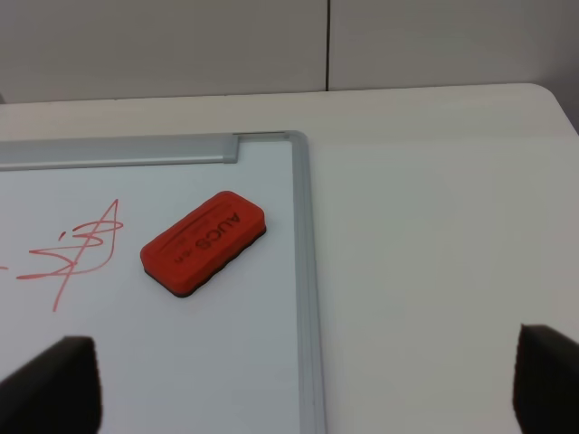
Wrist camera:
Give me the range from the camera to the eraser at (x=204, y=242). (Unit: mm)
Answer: 444 millimeters.
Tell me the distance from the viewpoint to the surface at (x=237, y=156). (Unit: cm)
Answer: 55.0 centimeters.
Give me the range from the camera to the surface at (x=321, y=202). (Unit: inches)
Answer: 20.0 inches.
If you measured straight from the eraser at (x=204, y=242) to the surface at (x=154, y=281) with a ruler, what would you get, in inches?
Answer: 2.0 inches.
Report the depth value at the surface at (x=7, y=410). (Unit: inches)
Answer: 3.3 inches.
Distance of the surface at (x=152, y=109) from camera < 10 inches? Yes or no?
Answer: No.
